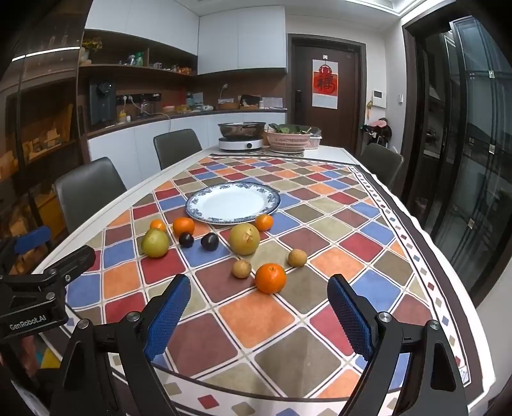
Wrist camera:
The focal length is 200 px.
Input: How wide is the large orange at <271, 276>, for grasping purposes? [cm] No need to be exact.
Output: Roughly 4 cm
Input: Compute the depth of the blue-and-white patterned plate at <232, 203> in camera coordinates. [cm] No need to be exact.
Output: Roughly 46 cm
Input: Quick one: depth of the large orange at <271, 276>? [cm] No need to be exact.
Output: Roughly 23 cm
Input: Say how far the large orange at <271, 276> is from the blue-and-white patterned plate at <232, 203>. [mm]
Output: Roughly 267 mm
